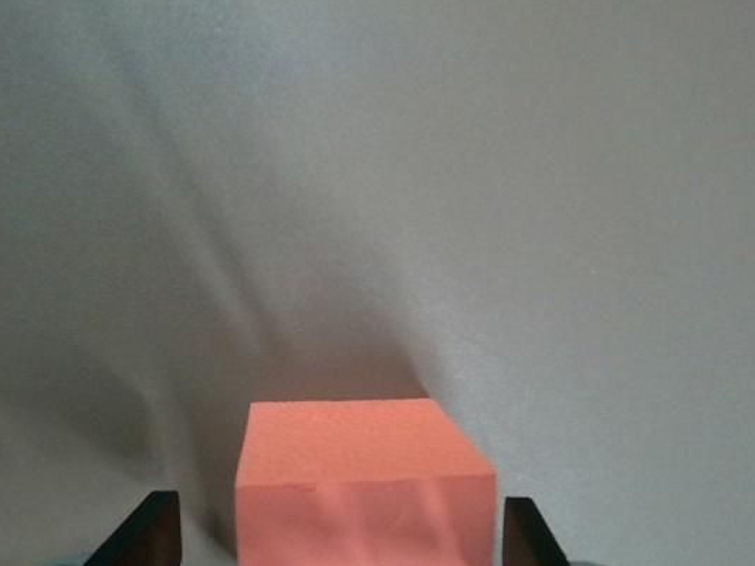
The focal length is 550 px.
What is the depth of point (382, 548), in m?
0.12
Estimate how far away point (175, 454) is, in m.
0.17
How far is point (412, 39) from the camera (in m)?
0.17
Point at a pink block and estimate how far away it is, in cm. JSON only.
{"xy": [368, 495], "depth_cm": 11.6}
